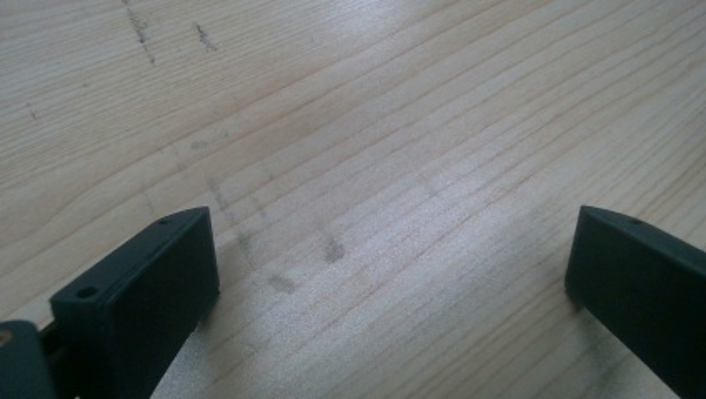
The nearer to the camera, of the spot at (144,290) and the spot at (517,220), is the spot at (144,290).
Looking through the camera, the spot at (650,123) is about 12cm away.
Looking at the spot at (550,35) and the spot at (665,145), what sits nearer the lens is the spot at (665,145).
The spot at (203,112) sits 12cm from the camera.
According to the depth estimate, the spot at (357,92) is 13cm from the camera.
